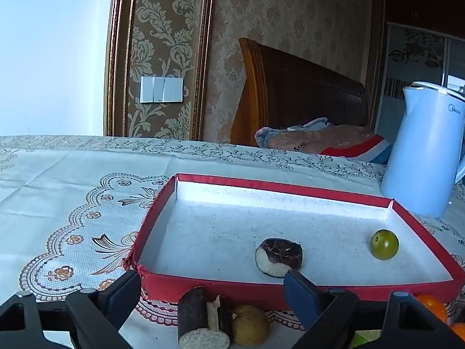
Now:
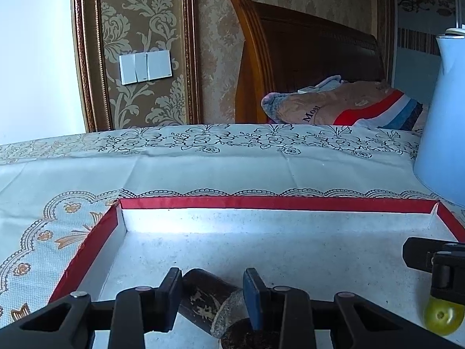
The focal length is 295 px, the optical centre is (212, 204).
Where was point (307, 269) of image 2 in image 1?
[303, 229]
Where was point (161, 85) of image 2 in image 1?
[171, 108]
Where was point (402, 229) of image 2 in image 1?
[366, 217]
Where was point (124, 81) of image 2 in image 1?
[142, 100]
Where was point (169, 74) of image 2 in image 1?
[180, 99]
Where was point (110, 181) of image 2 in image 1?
[150, 170]
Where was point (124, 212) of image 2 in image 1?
[179, 183]
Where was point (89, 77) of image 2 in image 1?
[114, 91]
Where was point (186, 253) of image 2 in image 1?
[222, 213]
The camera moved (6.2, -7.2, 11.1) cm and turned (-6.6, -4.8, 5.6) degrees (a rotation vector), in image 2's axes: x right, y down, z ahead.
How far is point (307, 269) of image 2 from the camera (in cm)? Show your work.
Match in image 1: (303, 229)
Lens distortion: too large to triangulate
Estimated depth ≈ 21.7 cm
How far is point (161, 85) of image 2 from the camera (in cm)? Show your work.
Match in image 1: (171, 108)
Lens distortion: too large to triangulate
Estimated depth ≈ 87.2 cm
